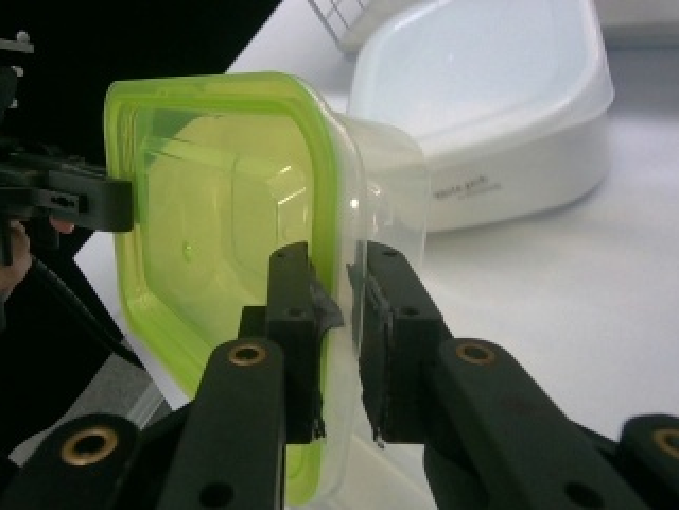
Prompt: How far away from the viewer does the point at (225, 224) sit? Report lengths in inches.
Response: 6.6

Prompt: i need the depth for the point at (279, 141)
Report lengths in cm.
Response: 13.2

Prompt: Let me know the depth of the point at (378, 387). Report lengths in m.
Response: 0.079

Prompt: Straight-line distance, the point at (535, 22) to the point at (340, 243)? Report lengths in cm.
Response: 17.3

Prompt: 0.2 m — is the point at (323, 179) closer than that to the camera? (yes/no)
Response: Yes.

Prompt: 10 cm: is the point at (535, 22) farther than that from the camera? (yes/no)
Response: Yes.

